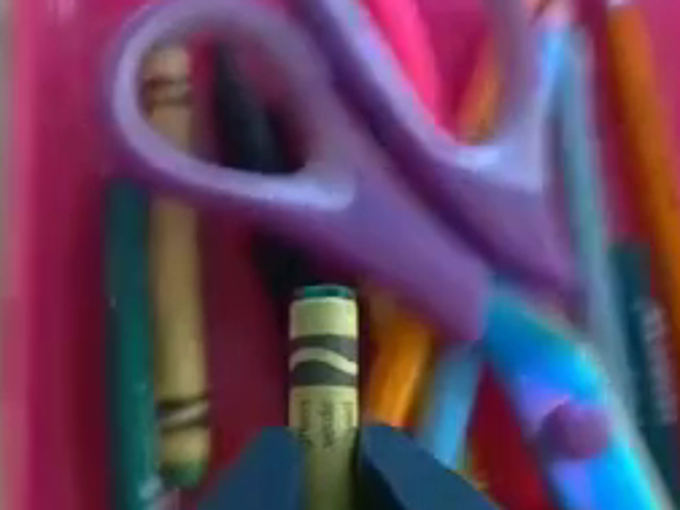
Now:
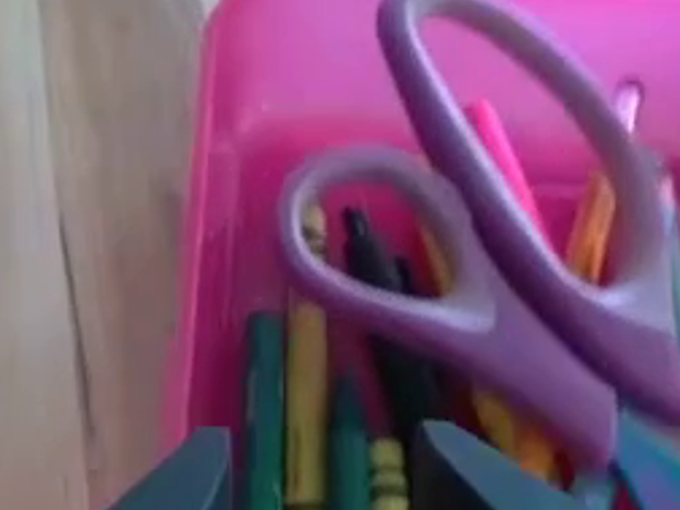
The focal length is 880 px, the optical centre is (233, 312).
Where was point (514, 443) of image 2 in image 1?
[385, 319]
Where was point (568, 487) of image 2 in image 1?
[446, 359]
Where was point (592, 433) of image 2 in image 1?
[471, 309]
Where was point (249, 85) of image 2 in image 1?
out of view
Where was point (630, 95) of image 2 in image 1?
out of view
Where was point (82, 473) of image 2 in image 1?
out of view
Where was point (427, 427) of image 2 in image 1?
on the gripper
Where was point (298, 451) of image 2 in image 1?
[165, 338]
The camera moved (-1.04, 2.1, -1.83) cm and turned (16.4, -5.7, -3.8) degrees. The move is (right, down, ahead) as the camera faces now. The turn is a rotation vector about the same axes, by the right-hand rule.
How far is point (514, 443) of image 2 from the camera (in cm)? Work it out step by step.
In image 1: (385, 319)
Lens distortion: small
Corrected for the turn = (385, 319) rotated by (-16.4, 5.7, 3.8) degrees = (477, 596)
Disparity in y = 596 - 443 = 153 px
Pixels from centre = 596 - 312 = 284 px
Depth = (focal length * move down - pixels from centre * move ahead) / disparity = (880 * 2.1 - 284 * (-1.83)) / 153 = (1848 - (-519.72)) / 153 = 2367.72 / 153 = 15.5 cm
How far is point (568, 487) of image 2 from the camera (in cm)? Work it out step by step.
In image 1: (446, 359)
Lens distortion: small
Corrected for the turn = (446, 359) rotated by (-16.4, 5.7, 3.8) degrees = (546, 648)
Disparity in y = 648 - 487 = 161 px
Pixels from centre = 648 - 312 = 336 px
Depth = (focal length * move down - pixels from centre * move ahead) / disparity = (880 * 2.1 - 336 * (-1.83)) / 161 = (1848 - (-614.88)) / 161 = 2462.88 / 161 = 15.3 cm
